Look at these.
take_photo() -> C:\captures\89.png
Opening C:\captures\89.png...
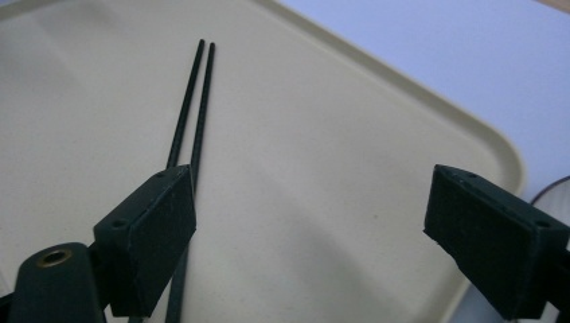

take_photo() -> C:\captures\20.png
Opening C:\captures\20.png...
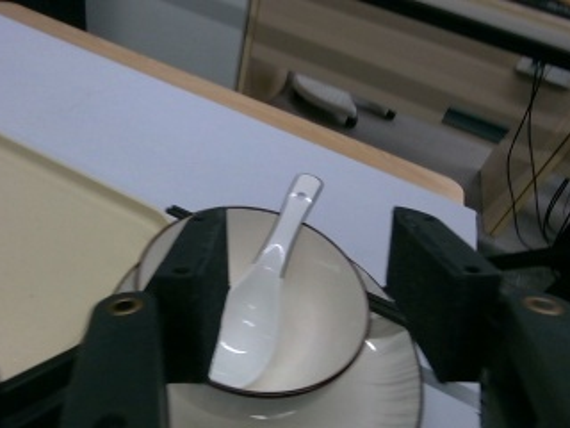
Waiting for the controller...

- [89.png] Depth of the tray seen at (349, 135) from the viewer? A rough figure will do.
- Around 192 millimeters
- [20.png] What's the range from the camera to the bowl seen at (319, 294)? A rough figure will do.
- Around 214 millimeters
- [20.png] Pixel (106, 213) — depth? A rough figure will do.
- Around 294 millimeters
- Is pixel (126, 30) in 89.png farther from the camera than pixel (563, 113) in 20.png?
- No
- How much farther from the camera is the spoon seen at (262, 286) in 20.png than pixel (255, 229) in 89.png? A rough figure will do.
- 60 millimeters
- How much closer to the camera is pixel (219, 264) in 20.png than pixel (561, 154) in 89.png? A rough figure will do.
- 101 millimeters
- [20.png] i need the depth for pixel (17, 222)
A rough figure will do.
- Around 267 millimeters
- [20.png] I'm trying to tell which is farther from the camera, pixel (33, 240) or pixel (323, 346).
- Pixel (33, 240)
